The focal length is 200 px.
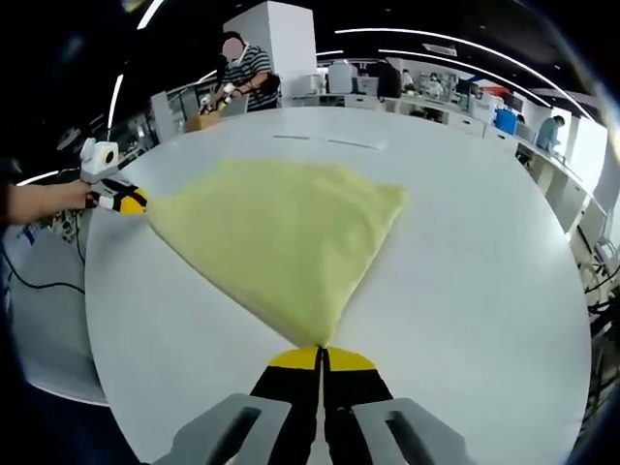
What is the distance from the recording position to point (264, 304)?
14.0 centimetres

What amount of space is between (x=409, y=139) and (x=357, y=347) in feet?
1.65

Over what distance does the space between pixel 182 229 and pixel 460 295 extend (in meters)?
0.29

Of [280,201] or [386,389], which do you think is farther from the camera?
[280,201]

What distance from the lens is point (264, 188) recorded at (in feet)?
0.80

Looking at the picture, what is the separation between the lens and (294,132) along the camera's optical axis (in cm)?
50.3

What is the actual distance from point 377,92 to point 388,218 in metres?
2.35

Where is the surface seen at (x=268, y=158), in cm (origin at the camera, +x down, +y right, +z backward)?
(-18.3, -9.7, -37.0)

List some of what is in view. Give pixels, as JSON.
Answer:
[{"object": "white pillar", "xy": [282, 48]}]

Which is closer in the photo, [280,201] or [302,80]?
[280,201]

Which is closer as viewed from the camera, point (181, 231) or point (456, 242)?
point (456, 242)

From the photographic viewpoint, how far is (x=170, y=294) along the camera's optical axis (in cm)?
15.3

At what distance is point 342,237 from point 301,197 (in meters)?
0.08

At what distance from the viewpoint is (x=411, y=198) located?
0.23 metres

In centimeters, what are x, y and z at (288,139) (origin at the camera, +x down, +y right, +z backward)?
(-28.1, -7.4, -45.8)

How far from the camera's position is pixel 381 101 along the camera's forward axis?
5.619 feet

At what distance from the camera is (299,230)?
184 millimetres

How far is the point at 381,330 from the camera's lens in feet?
0.39
